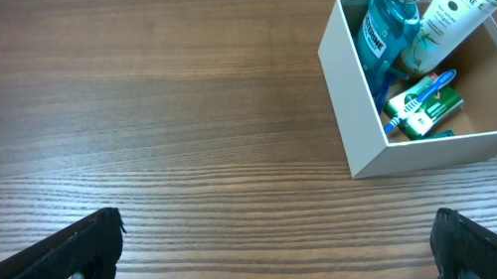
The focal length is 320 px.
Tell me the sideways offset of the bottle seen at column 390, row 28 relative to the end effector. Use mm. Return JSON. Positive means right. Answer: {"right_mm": 113}
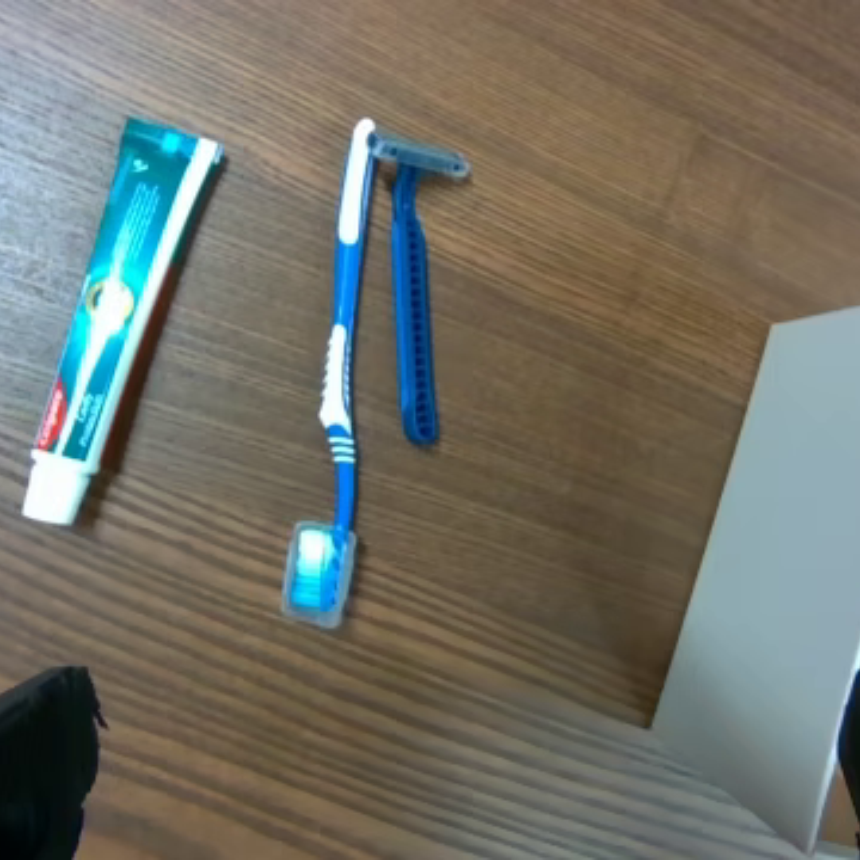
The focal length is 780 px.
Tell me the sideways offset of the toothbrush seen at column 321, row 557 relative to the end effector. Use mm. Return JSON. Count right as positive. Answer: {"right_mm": -55}
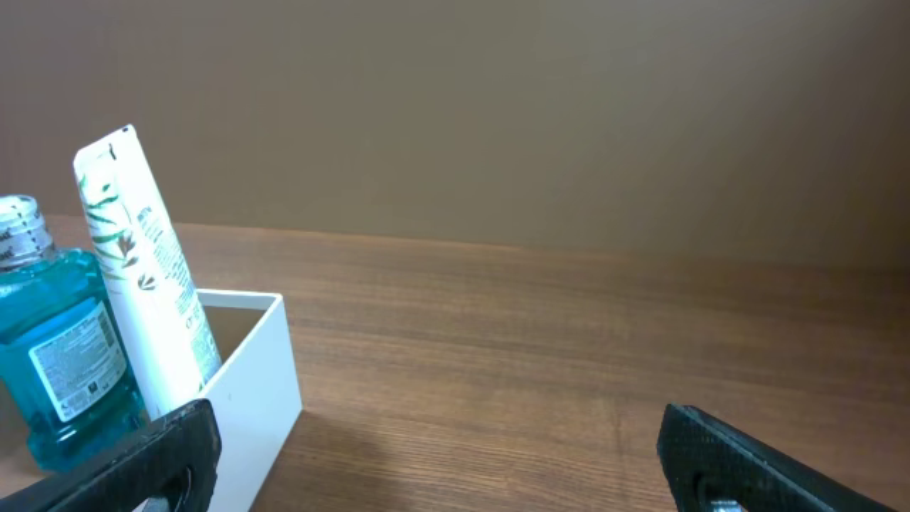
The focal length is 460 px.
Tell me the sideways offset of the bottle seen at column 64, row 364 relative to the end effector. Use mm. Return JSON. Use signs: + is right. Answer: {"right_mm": -232}
